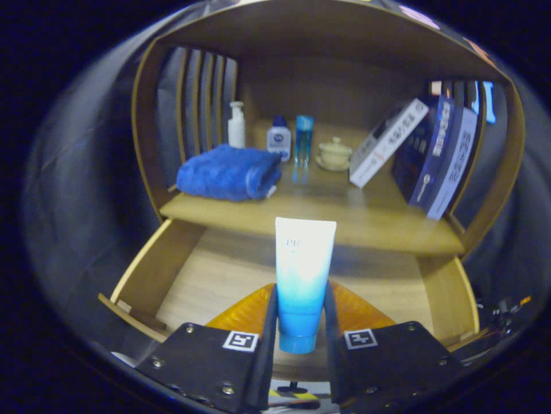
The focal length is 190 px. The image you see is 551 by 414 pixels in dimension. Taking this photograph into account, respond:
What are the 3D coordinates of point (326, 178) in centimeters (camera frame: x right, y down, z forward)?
(11.1, -7.2, 39.6)

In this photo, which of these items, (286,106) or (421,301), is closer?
(421,301)

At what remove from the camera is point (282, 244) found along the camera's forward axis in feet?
0.382

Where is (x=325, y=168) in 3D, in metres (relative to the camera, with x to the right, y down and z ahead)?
(0.116, -0.106, 0.423)

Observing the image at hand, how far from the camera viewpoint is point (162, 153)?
588 mm

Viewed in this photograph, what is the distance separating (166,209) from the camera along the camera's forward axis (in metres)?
0.288

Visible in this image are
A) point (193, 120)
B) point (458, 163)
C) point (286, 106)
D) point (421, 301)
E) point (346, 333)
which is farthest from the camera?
point (286, 106)

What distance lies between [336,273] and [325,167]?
27.1 centimetres

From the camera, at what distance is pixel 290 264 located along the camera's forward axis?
114 millimetres

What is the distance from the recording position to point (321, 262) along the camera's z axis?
11.2 cm

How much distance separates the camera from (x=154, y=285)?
238 millimetres

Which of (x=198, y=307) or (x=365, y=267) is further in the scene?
(x=365, y=267)

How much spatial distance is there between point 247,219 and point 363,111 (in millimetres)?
423

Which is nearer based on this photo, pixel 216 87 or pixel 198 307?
pixel 198 307

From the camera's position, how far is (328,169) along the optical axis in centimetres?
42.3

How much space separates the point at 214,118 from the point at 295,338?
474 mm

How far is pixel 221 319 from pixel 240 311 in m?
0.015

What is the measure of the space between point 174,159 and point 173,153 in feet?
0.092

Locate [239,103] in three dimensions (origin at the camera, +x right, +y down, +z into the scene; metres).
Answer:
(-0.091, -0.270, 0.363)

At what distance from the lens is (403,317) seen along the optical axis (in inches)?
8.16

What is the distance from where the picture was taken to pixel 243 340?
0.061m

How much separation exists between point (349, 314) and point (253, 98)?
1.832 feet

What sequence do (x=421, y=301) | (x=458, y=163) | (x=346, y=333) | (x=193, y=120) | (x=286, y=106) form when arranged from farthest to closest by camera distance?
(x=286, y=106), (x=193, y=120), (x=421, y=301), (x=458, y=163), (x=346, y=333)
